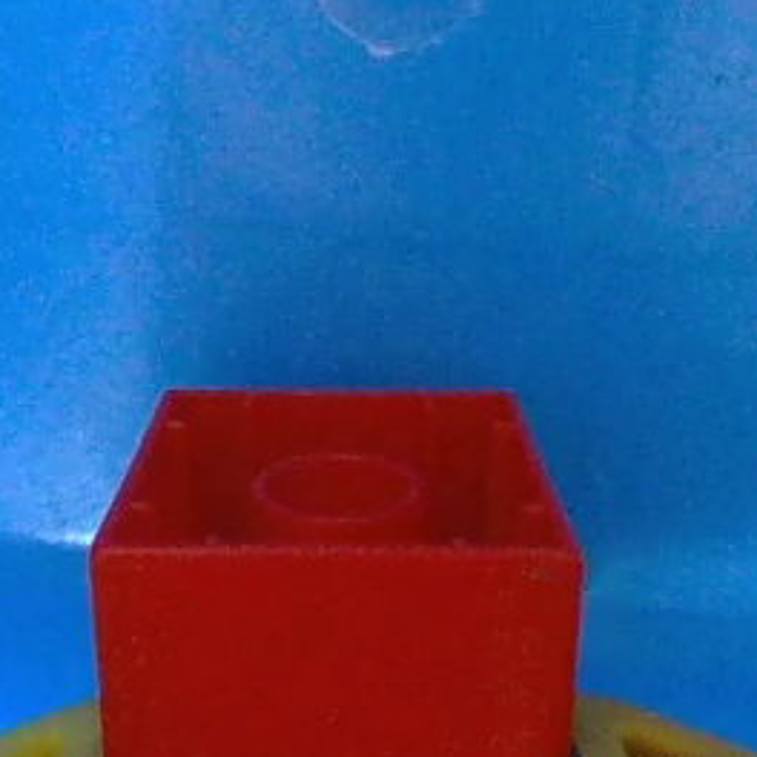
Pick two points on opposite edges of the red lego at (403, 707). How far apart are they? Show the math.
Actual span ≈ 3.0 cm
Edge pixels: (103, 704), (573, 709)
Apparent span = √((573 − 103)² + (709 − 704)²) = 470 px
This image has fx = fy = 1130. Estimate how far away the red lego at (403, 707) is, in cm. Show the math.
Depth = focal length × actual span / apparent span = 1130 × 3.0 / 470 = 7.2 cm
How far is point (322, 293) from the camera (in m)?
0.104
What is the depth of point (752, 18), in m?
0.094
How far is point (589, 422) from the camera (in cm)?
10.5
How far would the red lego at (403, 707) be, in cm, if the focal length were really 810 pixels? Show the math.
Depth = focal length × actual span / apparent span = 810 × 3.0 / 470 = 5.2 cm
